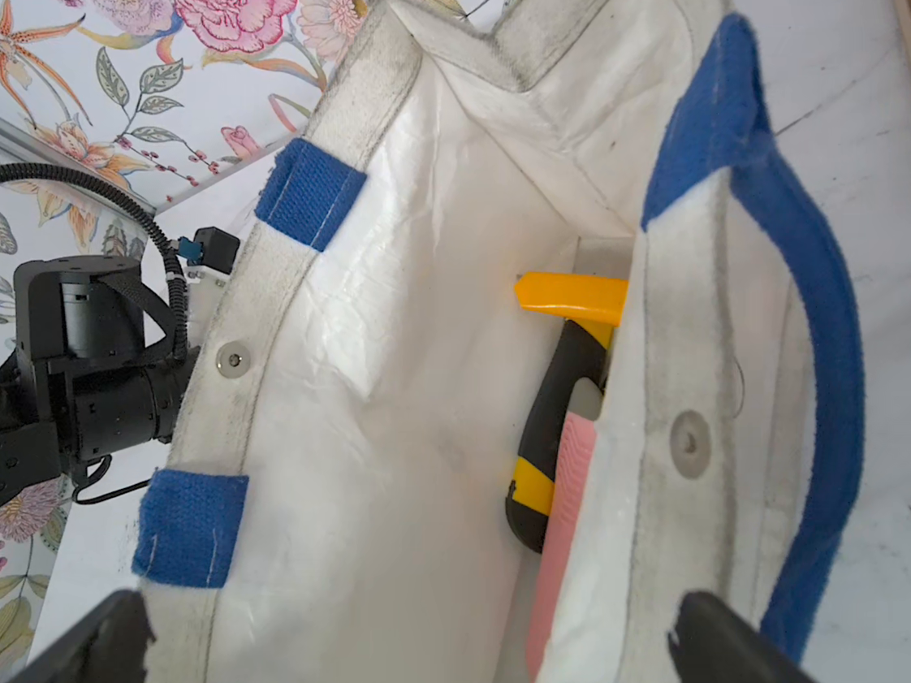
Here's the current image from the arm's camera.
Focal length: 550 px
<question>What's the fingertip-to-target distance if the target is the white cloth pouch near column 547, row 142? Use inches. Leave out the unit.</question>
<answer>7.2</answer>
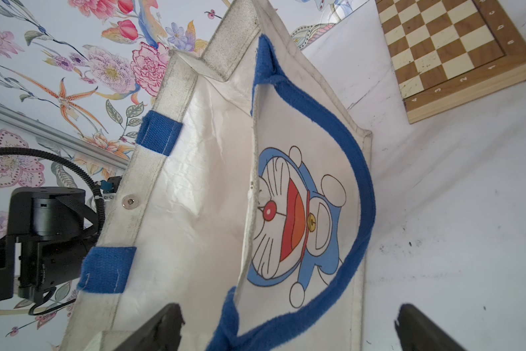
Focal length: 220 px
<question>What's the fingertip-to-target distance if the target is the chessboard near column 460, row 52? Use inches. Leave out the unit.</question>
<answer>13.5</answer>
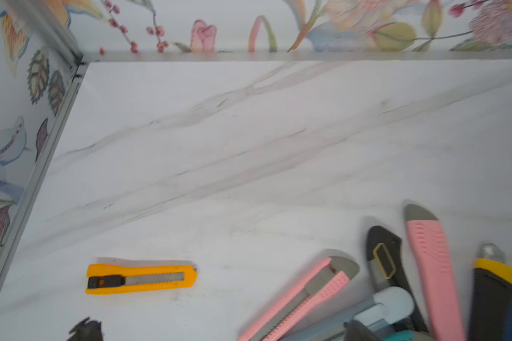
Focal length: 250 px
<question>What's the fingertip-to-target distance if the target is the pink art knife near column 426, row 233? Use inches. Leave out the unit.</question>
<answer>11.4</answer>
